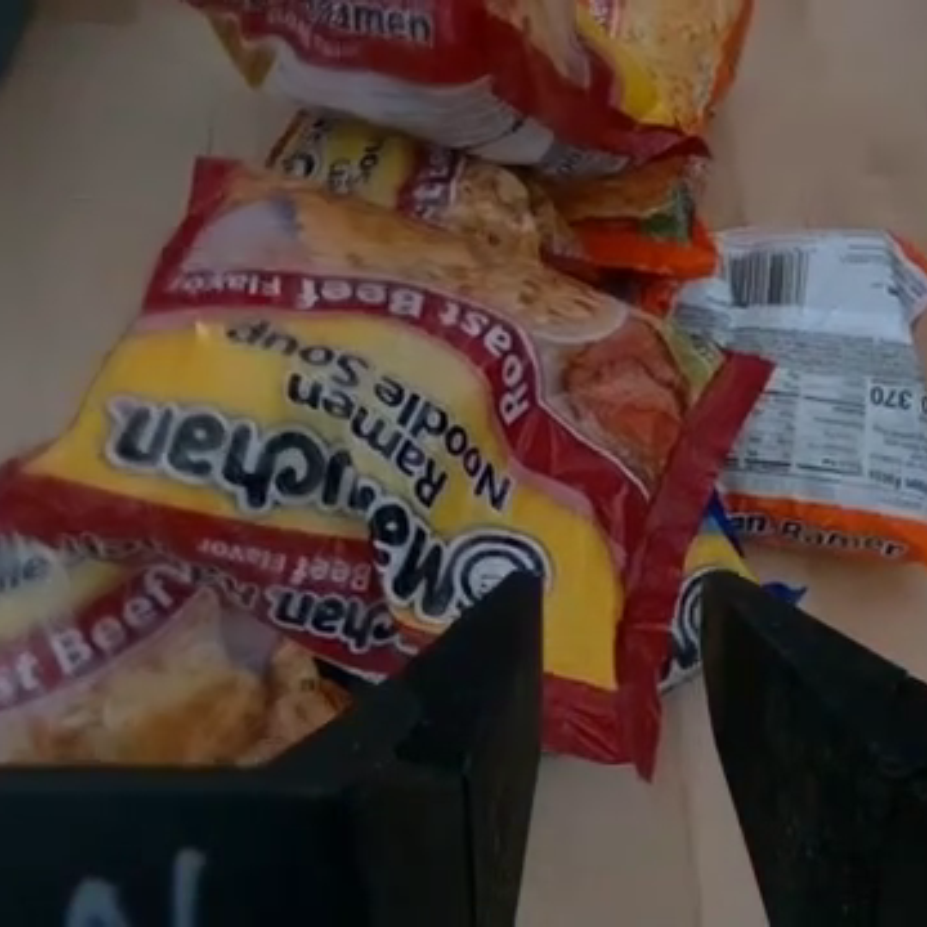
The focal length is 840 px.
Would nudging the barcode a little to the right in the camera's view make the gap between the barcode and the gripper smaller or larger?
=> larger
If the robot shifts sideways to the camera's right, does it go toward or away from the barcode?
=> toward
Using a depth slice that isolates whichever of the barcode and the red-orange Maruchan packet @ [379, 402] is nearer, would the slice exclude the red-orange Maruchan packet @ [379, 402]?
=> no
